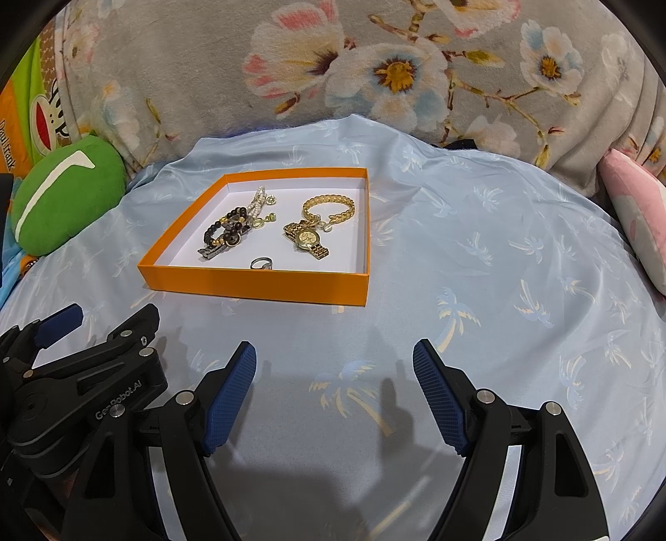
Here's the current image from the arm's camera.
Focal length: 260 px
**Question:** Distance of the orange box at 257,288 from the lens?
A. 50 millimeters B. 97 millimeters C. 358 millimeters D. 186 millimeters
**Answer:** D

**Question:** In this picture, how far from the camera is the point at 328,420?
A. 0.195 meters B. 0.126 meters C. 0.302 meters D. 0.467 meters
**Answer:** B

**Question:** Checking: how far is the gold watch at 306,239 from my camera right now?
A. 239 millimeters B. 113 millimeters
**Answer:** A

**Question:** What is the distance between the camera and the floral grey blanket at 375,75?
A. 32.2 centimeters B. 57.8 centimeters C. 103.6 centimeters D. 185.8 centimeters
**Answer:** A

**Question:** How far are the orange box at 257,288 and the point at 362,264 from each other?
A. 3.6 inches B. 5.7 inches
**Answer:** A

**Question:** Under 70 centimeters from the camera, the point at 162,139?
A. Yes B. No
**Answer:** A

